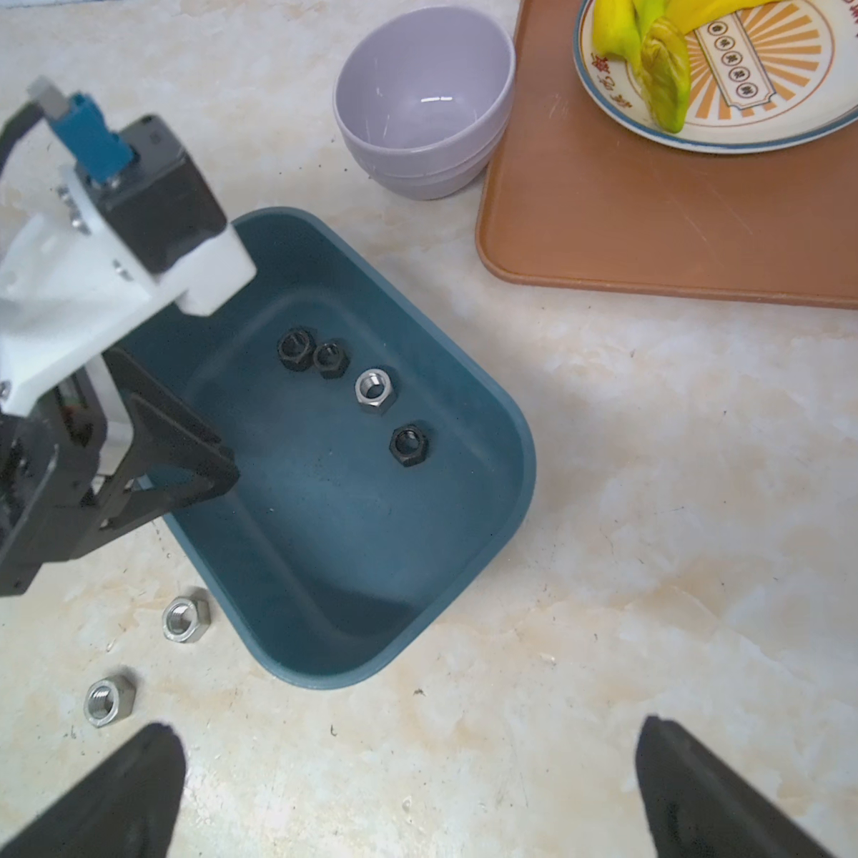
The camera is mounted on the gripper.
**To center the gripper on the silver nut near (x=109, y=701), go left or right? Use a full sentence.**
Aligning the TCP with the silver nut near (x=109, y=701) requires a shift to the left.

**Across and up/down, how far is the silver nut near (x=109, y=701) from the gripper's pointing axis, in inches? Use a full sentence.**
To line the gripper up with the silver nut near (x=109, y=701) in its own frame, it should move 7.3 inches left and 6.5 inches down.

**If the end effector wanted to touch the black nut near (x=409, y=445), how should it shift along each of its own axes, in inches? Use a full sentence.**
The hand-frame displacement from the fingertips to the black nut near (x=409, y=445) is 0.1 inches left, 1.4 inches down and 7.9 inches forward.

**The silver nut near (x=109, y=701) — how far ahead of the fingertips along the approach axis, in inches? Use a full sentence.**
Along where the gripper points, the separation between its tips and the silver nut near (x=109, y=701) is 5.3 inches.

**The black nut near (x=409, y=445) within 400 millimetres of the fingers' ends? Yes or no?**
Yes.

